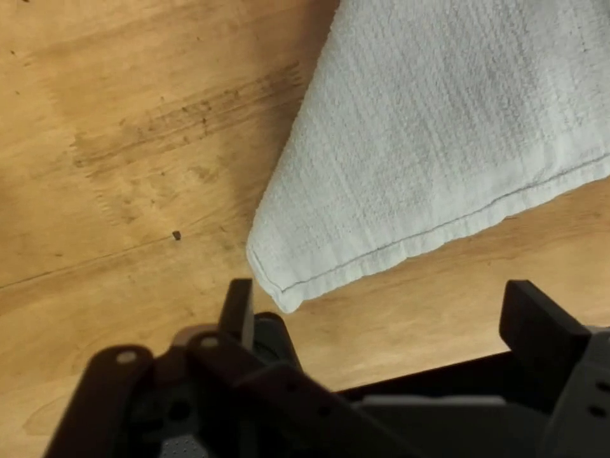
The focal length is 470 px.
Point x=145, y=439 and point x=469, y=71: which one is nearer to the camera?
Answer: It looks like point x=145, y=439 is nearer.
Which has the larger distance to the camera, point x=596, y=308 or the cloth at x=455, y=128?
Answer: I think point x=596, y=308.
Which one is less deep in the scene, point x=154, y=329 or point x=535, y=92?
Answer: That's point x=535, y=92.
